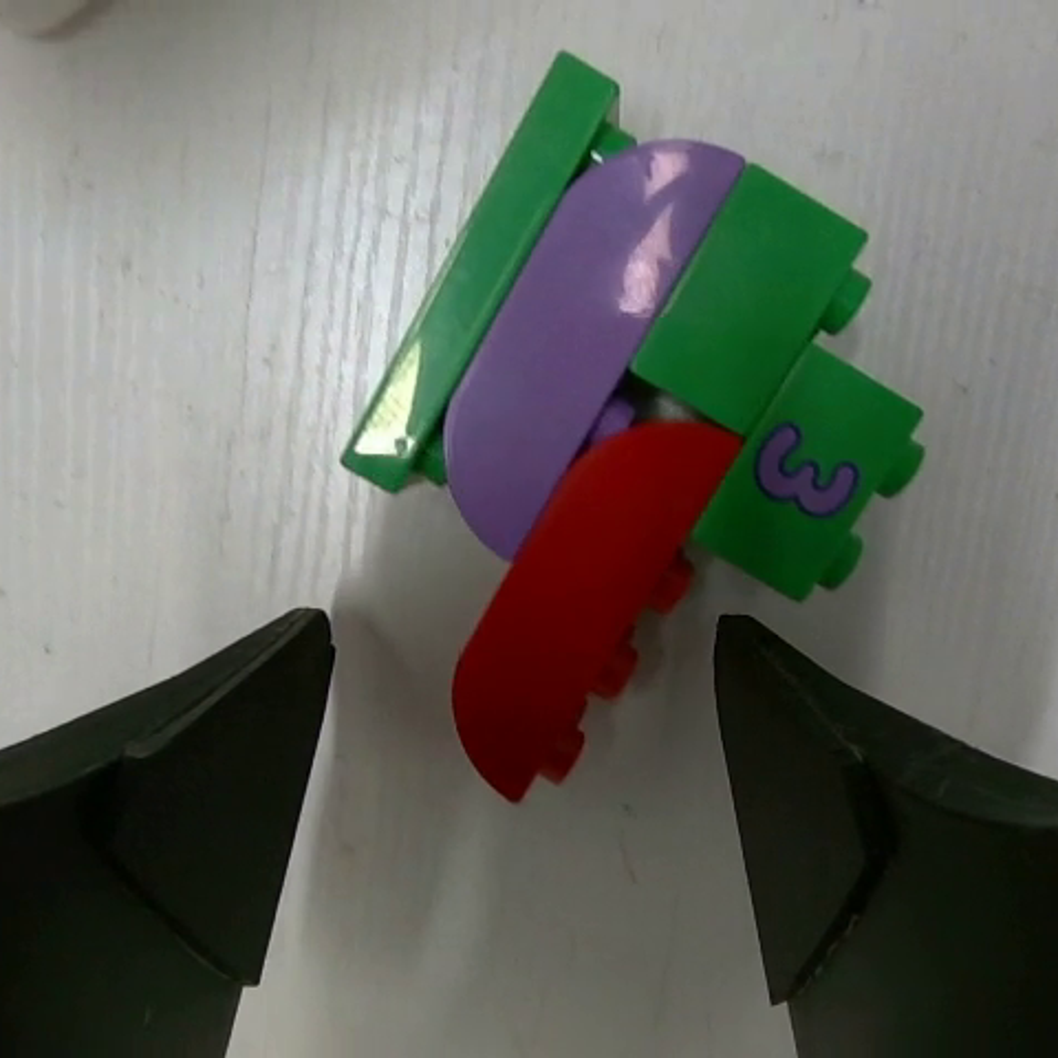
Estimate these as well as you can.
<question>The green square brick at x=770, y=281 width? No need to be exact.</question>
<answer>~2 cm</answer>
